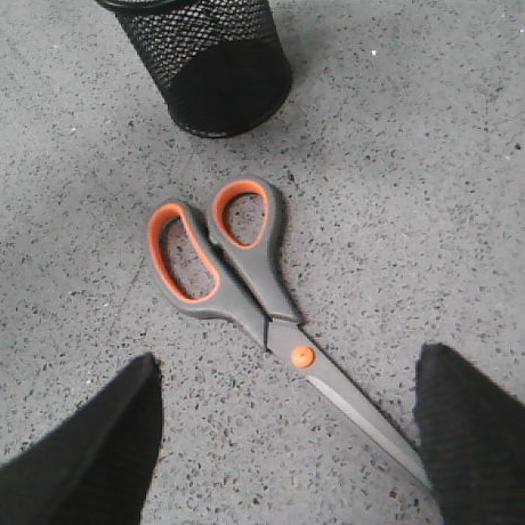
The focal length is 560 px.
> Give the lateral move that would center the gripper on the scissors. Use centimetres. Reply in plain English.
Estimate: 2.0 centimetres to the left.
> What's the depth to the scissors (centimetres)? Reply in plain English.
27.1 centimetres.
